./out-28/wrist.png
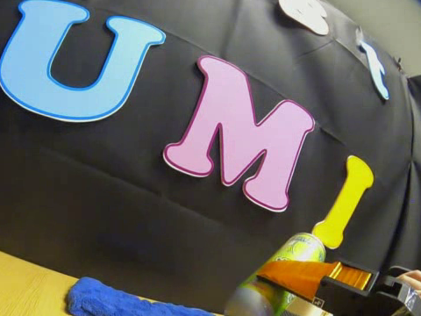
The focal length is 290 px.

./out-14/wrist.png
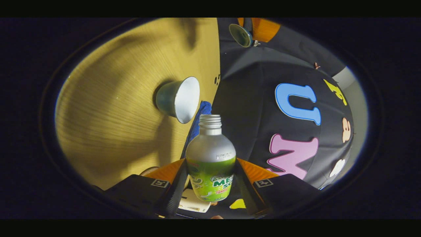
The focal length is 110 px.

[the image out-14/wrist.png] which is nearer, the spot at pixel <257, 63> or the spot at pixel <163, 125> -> spot at pixel <163, 125>
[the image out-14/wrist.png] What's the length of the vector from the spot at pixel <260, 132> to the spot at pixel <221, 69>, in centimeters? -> 40.4
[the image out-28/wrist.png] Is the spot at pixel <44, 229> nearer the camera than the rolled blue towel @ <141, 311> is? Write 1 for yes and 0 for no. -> 0
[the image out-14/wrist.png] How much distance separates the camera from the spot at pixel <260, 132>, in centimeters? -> 40.5
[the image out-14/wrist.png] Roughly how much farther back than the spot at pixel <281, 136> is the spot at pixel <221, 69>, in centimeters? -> 12.7
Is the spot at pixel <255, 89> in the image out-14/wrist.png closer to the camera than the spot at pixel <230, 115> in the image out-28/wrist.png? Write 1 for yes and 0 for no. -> 1
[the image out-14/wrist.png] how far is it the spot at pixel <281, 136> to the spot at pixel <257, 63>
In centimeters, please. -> 38.7
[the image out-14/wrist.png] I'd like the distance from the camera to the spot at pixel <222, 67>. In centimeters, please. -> 48.2
